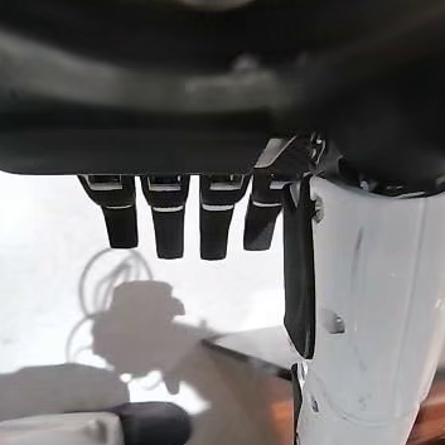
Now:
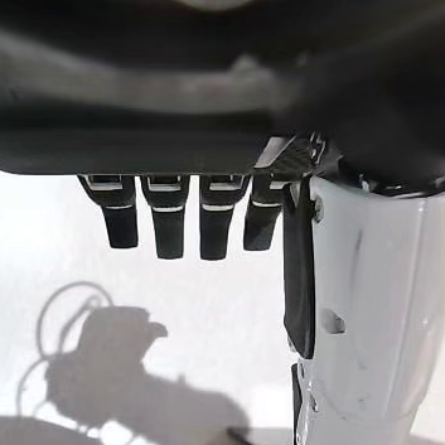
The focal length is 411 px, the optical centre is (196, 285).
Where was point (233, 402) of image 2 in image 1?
[203, 319]
